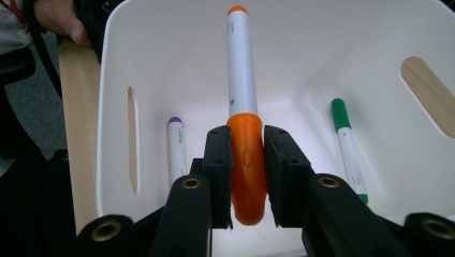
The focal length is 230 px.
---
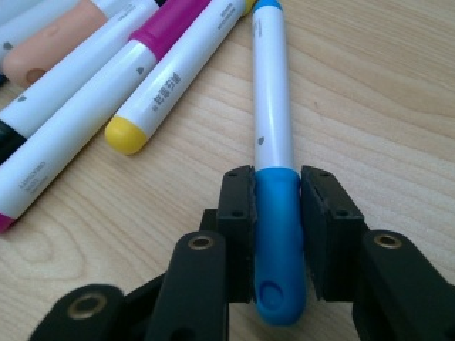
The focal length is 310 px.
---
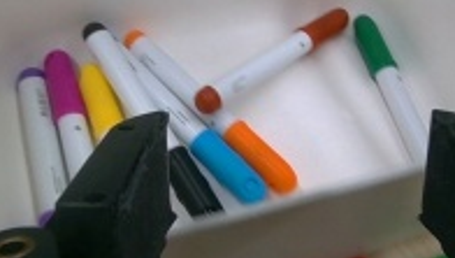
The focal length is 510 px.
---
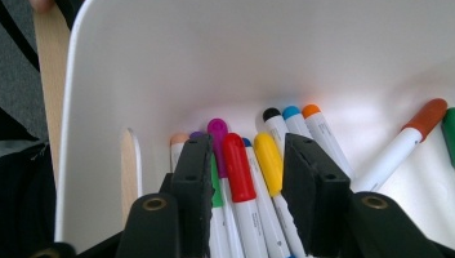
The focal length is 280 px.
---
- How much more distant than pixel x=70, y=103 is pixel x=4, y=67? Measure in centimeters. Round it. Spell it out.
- eighty-four centimetres
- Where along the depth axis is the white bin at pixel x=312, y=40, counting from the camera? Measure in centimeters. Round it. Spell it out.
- fifteen centimetres
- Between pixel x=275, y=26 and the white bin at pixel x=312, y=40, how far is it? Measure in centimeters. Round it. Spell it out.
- three centimetres
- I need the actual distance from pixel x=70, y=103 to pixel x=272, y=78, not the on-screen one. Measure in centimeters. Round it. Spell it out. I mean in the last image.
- thirteen centimetres
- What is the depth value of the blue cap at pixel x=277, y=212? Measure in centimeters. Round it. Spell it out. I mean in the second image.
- nine centimetres
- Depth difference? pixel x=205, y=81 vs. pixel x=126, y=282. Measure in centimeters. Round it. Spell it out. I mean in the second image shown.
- three centimetres
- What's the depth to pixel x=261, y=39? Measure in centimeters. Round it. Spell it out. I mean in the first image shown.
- twenty-two centimetres
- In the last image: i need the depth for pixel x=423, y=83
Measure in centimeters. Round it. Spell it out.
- twenty-one centimetres
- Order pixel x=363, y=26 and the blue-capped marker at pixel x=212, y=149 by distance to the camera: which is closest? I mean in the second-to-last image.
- the blue-capped marker at pixel x=212, y=149
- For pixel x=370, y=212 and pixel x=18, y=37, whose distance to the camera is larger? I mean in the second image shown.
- pixel x=18, y=37
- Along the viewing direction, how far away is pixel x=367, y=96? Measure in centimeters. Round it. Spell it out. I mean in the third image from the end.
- thirteen centimetres
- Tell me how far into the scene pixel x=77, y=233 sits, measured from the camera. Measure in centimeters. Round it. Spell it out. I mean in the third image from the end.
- eleven centimetres
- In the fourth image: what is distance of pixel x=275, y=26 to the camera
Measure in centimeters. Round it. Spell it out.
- fourteen centimetres
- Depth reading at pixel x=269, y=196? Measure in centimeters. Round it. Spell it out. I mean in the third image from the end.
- nine centimetres
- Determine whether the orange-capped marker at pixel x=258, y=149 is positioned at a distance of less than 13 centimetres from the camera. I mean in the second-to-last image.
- no
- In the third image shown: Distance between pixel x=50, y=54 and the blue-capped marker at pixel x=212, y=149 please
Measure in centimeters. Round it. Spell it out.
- eleven centimetres
